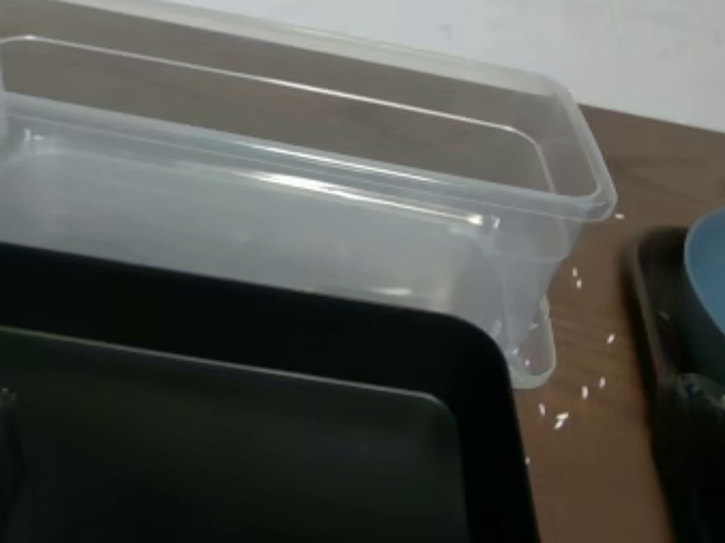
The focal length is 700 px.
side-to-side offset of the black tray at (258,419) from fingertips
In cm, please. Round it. Left by 3 centimeters.
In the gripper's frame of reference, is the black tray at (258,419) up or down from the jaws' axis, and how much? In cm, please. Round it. Down by 14 centimeters.
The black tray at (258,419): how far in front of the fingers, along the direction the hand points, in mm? 140 millimeters.
